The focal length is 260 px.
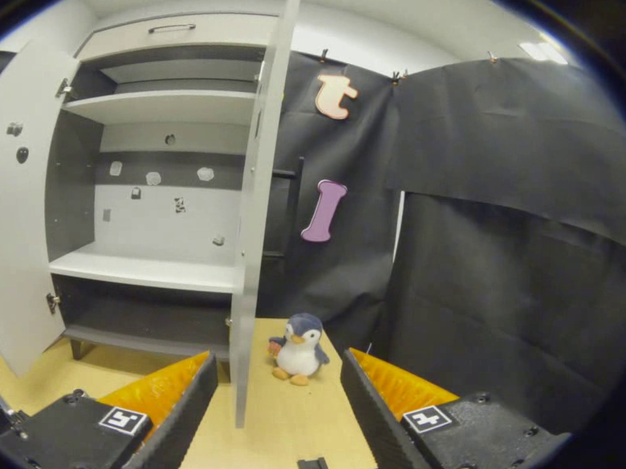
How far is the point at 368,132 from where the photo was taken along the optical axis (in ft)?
3.427

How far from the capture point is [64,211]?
406 mm

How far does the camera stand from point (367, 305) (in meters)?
1.170

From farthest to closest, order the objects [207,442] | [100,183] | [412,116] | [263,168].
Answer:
[412,116] > [100,183] > [207,442] > [263,168]

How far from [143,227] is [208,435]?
2.182 feet

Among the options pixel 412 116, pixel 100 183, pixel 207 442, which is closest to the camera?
pixel 207 442

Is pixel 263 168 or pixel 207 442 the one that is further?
pixel 207 442

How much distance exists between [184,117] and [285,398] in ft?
2.968

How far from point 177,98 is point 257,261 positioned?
18.39 inches

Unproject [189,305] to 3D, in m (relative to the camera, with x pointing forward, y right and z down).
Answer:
(0.715, -0.387, 0.251)

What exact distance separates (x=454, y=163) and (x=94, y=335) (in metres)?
1.255

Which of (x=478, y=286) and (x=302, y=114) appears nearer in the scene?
(x=478, y=286)

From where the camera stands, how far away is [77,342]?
40.7 cm

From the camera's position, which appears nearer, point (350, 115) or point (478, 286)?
point (478, 286)

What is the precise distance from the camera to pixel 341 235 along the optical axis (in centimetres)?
110.1

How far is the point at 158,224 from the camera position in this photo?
2.135ft

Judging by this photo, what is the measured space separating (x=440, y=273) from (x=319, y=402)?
64.4cm

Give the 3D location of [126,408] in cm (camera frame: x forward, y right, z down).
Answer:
(5.7, -7.0, 7.7)

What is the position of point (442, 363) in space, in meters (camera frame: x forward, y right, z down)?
(0.767, 0.517, 0.526)

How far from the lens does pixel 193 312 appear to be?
679 mm

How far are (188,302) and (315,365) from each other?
17.85 inches

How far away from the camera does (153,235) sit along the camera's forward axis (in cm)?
65.1

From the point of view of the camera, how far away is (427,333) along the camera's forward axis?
2.826 feet
